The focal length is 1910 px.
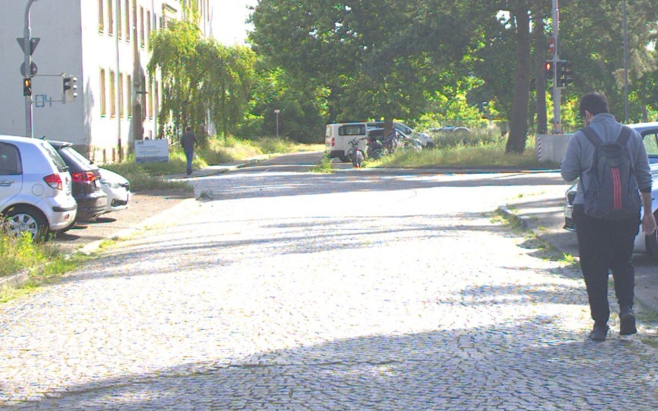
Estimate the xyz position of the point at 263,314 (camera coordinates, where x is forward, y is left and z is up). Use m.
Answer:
(15.11, 0.51, -0.85)

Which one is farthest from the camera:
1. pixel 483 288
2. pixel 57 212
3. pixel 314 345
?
pixel 57 212

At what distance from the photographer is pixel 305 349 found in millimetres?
12852

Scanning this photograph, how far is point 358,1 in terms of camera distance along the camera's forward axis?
262 ft

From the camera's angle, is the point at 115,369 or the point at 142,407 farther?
the point at 115,369

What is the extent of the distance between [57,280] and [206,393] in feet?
32.7

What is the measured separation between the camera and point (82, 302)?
56.4 feet

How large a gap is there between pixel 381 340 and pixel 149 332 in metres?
1.90

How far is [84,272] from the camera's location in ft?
70.9

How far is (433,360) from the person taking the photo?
1226cm

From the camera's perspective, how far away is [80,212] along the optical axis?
24.9 m

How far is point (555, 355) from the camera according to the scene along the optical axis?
12.6m

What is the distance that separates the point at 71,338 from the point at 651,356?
13.9ft

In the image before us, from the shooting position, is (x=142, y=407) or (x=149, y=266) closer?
(x=142, y=407)

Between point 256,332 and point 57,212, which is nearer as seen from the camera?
point 256,332

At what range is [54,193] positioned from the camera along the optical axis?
81.1 feet

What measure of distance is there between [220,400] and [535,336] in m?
3.76

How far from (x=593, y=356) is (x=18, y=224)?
11.7 m

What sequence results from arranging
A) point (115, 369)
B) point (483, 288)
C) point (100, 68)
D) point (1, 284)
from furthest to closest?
point (100, 68) → point (1, 284) → point (483, 288) → point (115, 369)

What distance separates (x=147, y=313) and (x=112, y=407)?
204 inches

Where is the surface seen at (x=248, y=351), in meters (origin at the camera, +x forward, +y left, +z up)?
(12.78, 0.54, -0.97)

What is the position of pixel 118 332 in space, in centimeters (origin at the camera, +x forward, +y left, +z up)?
(1430, 157, -94)

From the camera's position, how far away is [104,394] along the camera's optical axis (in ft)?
36.5
